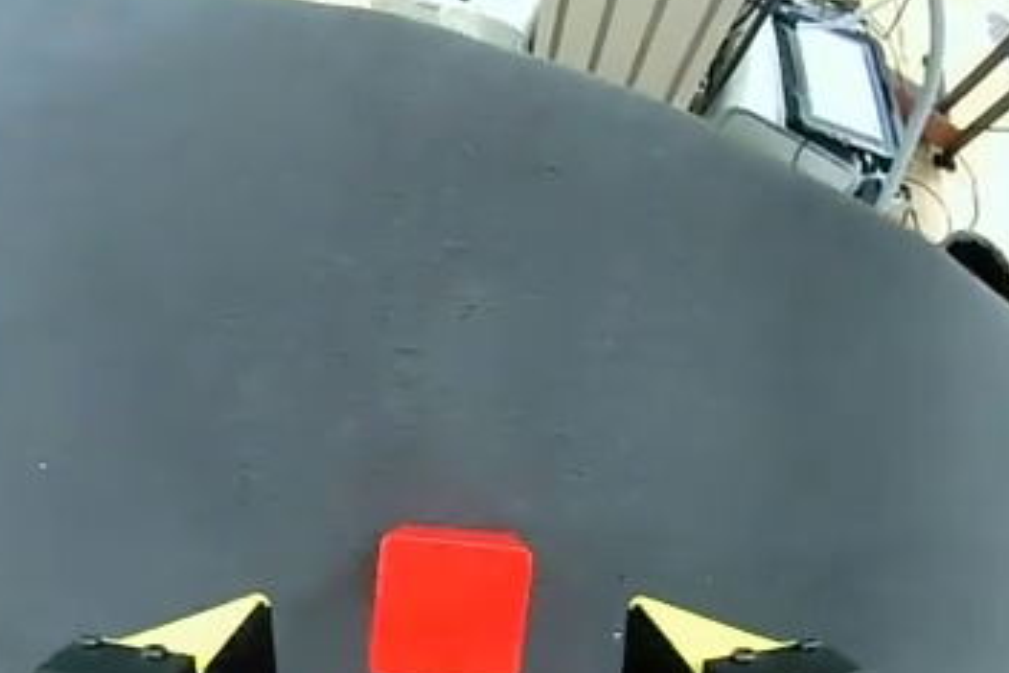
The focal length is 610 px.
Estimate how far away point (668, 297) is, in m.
0.154
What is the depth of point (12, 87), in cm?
17.9
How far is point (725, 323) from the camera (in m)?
0.152
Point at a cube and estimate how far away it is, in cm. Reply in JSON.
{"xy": [452, 599], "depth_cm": 11.3}
